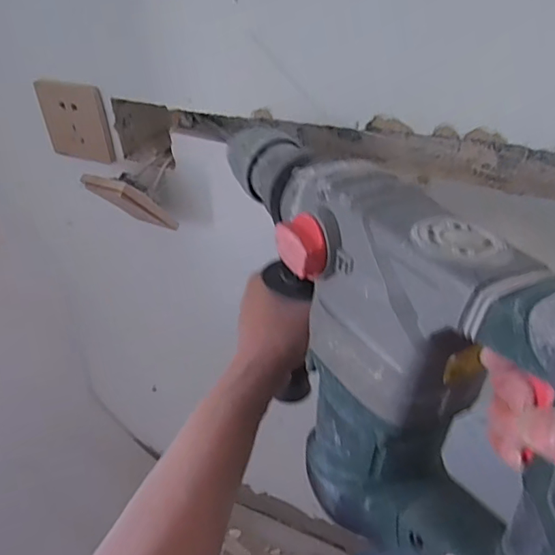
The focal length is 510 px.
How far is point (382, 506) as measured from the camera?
0.33 metres

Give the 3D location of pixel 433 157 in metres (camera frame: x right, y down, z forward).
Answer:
(0.135, -0.103, 0.440)

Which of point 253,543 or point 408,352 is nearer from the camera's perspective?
point 408,352

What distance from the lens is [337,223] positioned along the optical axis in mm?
299

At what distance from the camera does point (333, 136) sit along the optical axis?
0.47 meters

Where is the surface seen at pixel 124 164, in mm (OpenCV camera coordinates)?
(-175, -129, 583)

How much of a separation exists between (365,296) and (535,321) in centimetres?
9.6

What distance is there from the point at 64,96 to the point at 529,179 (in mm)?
470

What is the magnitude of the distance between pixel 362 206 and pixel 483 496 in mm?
199

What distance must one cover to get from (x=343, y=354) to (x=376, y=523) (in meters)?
0.12

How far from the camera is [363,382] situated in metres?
0.29

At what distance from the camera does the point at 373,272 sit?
280mm

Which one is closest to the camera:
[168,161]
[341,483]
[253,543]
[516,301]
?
[516,301]

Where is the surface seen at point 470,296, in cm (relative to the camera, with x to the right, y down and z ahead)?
(8.8, 0.9, 23.2)

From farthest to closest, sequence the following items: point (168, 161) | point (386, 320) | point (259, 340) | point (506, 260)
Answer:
point (168, 161), point (259, 340), point (386, 320), point (506, 260)

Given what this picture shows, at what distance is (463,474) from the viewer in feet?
1.12

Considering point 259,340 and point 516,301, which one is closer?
point 516,301

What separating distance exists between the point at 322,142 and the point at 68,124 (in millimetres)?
291

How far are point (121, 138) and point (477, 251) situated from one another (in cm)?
44.3

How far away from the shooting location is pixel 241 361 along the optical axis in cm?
38.1

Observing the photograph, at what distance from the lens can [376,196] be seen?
298 millimetres

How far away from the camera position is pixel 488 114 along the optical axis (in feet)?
2.82

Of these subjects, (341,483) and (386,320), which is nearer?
(386,320)
